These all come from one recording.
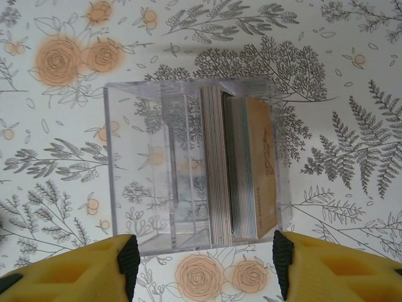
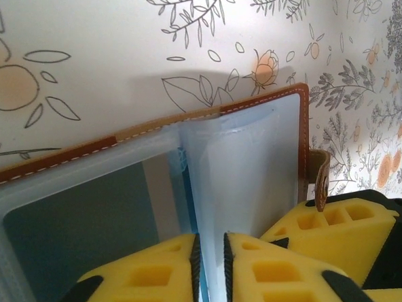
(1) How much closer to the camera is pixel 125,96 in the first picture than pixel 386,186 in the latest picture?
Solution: 9.6 centimeters
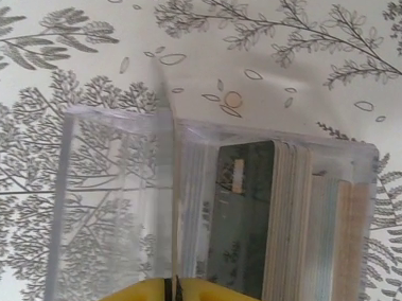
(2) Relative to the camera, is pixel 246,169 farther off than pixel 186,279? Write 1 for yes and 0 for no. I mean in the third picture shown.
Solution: 1
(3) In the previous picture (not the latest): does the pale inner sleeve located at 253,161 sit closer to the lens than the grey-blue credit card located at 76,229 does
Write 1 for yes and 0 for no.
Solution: 0
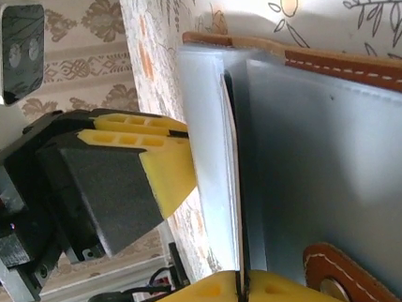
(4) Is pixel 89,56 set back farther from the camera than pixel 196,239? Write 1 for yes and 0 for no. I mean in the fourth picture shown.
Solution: 1
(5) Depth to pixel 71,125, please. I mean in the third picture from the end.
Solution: 8.0 centimeters
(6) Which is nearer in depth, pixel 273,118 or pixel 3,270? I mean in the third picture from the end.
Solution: pixel 3,270
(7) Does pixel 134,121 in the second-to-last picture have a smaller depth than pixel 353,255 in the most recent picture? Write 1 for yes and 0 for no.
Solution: 0
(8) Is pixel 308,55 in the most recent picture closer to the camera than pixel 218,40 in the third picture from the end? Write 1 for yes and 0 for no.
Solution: 1
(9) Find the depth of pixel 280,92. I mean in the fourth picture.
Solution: 9.4 centimeters
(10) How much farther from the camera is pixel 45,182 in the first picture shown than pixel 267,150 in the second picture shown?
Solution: 8.3 centimeters
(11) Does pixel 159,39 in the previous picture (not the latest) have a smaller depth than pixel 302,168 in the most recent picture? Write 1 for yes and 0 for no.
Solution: 0
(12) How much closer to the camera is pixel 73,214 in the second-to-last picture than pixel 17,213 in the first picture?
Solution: 4.0 centimeters
